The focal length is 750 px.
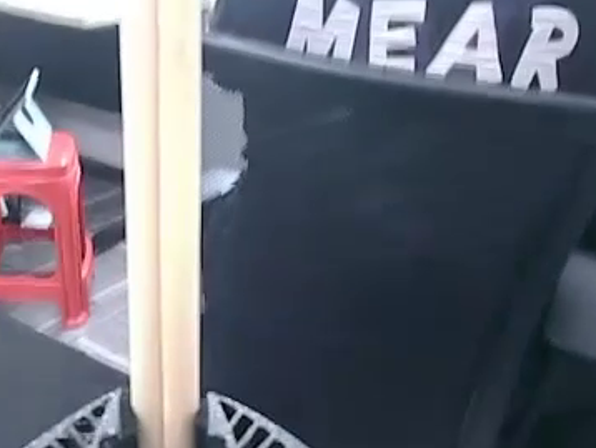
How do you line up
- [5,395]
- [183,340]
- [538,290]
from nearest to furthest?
1. [183,340]
2. [5,395]
3. [538,290]

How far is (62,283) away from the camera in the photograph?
5.147ft

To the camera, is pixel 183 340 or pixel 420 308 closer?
pixel 183 340

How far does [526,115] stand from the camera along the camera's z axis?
22.15 inches

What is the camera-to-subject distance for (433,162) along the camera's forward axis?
0.597 m

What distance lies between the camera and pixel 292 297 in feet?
2.277

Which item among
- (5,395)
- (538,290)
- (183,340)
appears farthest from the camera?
(538,290)

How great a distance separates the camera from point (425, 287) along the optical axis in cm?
65.0

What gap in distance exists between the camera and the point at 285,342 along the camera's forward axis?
71.2 centimetres

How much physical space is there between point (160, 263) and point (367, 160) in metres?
0.508

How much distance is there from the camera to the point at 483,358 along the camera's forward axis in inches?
25.81

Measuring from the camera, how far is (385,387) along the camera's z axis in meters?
0.696

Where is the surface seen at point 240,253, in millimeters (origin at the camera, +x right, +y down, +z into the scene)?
(-53, 27, 696)

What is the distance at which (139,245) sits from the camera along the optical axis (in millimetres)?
116

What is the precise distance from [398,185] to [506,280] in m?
0.114

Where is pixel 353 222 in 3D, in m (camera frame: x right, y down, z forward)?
(0.046, -0.001, 0.646)

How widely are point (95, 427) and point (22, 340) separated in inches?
18.00

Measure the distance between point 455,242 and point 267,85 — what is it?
0.640 feet

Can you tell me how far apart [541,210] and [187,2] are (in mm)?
517

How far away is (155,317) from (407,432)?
0.627 meters

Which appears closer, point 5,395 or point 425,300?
point 5,395

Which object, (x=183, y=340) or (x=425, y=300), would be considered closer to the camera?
(x=183, y=340)

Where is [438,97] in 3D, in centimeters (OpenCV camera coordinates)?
(10.1, -9.1, 57.6)
